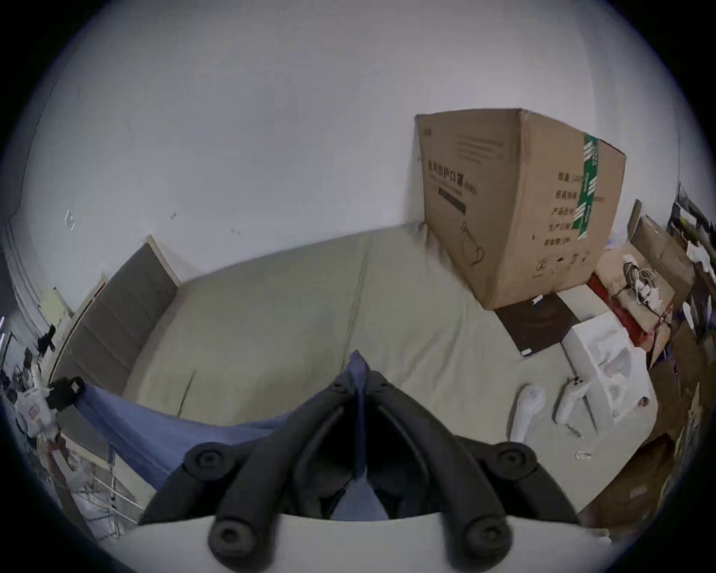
> Distance of point (x=457, y=396) from the lens?
Options: 260 mm | 374 mm | 538 mm | 772 mm
374 mm
> which one is more distant point (x=231, y=357) or point (x=284, y=202)
Options: point (x=284, y=202) | point (x=231, y=357)
point (x=284, y=202)
> is point (x=348, y=322) further away than 1100 mm from cam
Options: No | Yes
No
> What's the distance from my viewpoint to point (x=497, y=268)?
Options: 447 mm | 95 mm | 266 mm | 159 mm
447 mm
> From the viewpoint of this shot, is point (x=388, y=324) under 1200 mm away?
Options: Yes | No
Yes
> Is it more than 500 mm from the camera to point (x=516, y=173)?
Options: Yes | No
No
